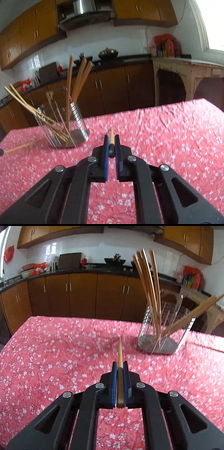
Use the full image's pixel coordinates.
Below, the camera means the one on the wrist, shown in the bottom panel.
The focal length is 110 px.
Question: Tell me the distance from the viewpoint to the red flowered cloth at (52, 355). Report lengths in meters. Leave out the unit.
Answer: 0.248

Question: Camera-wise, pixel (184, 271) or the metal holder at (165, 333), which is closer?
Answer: metal holder at (165, 333)

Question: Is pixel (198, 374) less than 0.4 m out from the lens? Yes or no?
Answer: yes

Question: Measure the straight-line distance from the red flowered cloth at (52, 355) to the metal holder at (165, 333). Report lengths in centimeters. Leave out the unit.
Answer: 32.0

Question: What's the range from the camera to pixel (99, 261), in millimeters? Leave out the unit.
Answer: 1444

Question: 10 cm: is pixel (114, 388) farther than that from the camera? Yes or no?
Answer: no

